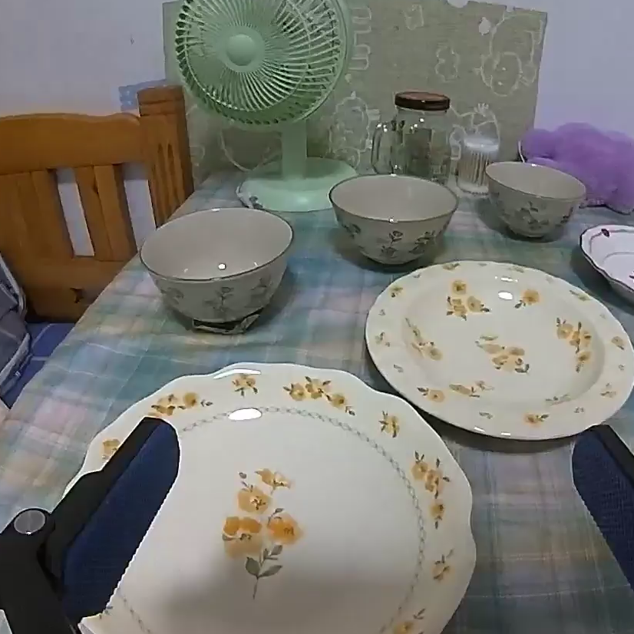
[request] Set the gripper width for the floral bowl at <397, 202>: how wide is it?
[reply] Around 10.4 cm across.
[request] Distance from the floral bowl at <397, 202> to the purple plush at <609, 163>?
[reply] I get 35.6 cm.
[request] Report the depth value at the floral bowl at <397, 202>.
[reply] Roughly 50.6 cm.
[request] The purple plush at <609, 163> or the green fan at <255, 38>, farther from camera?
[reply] The farther one is the purple plush.
